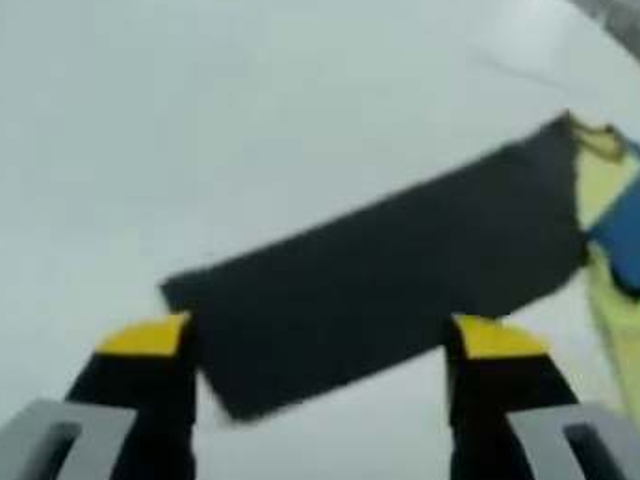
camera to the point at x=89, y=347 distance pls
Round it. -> Around 18 cm
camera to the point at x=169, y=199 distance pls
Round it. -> Around 24 cm
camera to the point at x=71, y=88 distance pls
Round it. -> Around 27 cm
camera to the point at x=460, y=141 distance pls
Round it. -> Around 33 cm
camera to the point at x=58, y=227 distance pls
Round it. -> Around 20 cm
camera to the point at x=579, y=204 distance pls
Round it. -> Around 32 cm
